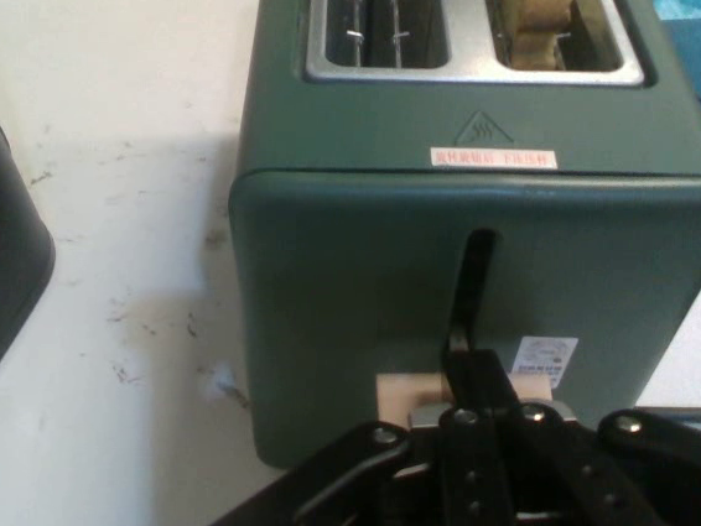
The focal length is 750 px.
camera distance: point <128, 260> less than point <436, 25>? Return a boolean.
false

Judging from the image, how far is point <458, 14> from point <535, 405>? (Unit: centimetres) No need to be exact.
13 cm

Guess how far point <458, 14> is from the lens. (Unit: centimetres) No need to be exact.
23 cm

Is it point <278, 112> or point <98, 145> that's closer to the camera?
point <278, 112>

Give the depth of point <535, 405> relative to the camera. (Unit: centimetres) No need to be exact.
15 cm

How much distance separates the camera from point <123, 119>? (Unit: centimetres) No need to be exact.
44 cm

